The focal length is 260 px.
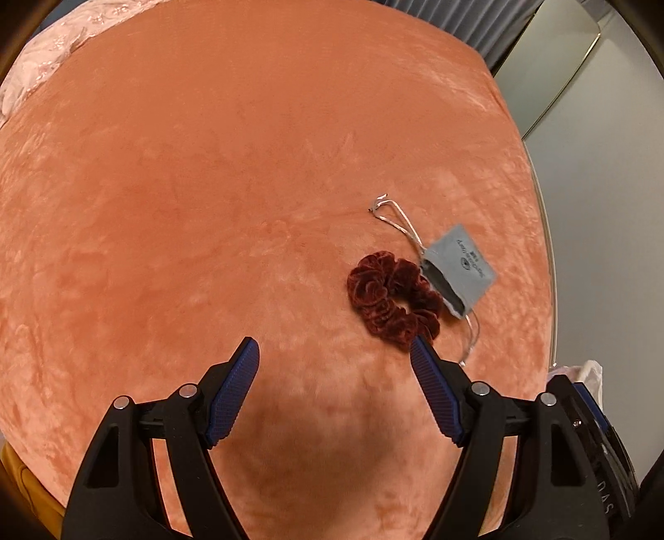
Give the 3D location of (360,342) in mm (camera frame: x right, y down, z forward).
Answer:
(21, 56, 193)

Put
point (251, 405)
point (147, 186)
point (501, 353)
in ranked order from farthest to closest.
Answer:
point (501, 353)
point (147, 186)
point (251, 405)

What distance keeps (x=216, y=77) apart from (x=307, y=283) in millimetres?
327

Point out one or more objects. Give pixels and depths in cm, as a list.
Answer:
- scrunchie (394, 297): 20.2 cm
- pouch (461, 266): 23.7 cm

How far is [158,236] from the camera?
7.03 inches

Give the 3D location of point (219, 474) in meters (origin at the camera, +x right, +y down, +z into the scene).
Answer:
(-0.085, 0.153, 0.131)

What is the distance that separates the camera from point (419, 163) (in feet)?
0.907

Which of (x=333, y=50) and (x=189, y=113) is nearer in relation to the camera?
(x=189, y=113)

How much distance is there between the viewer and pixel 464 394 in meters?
0.073

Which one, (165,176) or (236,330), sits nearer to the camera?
(236,330)

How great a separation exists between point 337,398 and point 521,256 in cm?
29.2

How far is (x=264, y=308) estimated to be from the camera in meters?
0.184

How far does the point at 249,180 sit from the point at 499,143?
45.2 centimetres

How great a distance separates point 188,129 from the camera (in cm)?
22.0

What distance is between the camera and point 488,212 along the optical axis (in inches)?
11.05

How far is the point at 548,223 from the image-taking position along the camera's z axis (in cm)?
106.2

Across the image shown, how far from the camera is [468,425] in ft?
0.201

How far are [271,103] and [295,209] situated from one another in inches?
6.38
